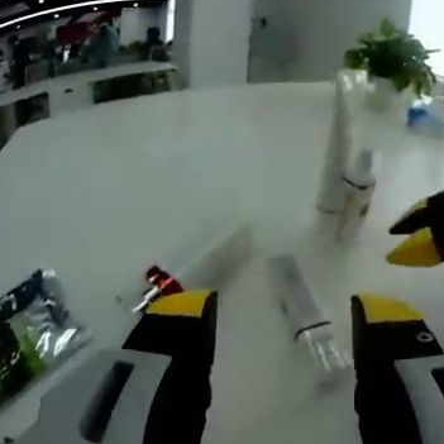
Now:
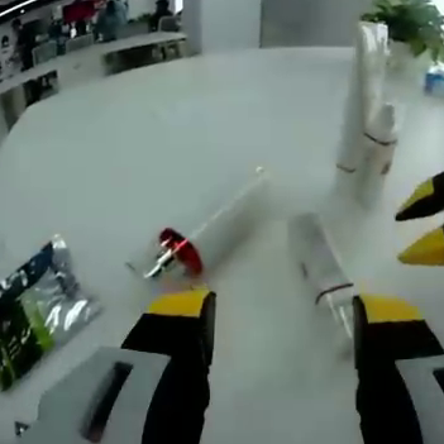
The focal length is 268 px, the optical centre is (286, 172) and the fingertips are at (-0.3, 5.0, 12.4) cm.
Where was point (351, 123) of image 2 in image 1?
[331, 164]
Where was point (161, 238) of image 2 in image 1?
[148, 275]
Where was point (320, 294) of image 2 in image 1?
[299, 331]
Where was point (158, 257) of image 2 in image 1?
[145, 293]
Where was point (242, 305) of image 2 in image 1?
[225, 341]
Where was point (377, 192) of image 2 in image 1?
[356, 233]
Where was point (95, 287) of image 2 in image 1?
[84, 317]
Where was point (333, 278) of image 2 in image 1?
[311, 317]
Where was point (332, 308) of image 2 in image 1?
[310, 344]
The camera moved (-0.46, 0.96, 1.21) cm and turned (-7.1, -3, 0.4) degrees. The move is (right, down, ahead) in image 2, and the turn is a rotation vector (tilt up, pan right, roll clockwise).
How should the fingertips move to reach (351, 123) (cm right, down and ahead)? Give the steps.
In image 1: (331, 164)
Lens distortion: too large to triangulate
Depth ≈ 25.4 cm
Right of the camera ≈ 6.3 cm
Down from the camera ≈ -4.8 cm
Offset = (right, down, depth) − fingertips = (6.3, -4.8, 25.4) − (-0.3, 5.0, 12.4) = (6.6, -9.8, 13.0) cm
Between the fingers? no
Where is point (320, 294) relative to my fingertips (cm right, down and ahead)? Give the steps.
In image 1: (299, 331)
Lens distortion: too large to triangulate
Depth ≈ 17.3 cm
Right of the camera ≈ 2.4 cm
Down from the camera ≈ 8.5 cm
Offset = (right, down, depth) − fingertips = (2.4, 8.5, 17.3) − (-0.3, 5.0, 12.4) = (2.7, 3.5, 4.9) cm
Between the fingers? no
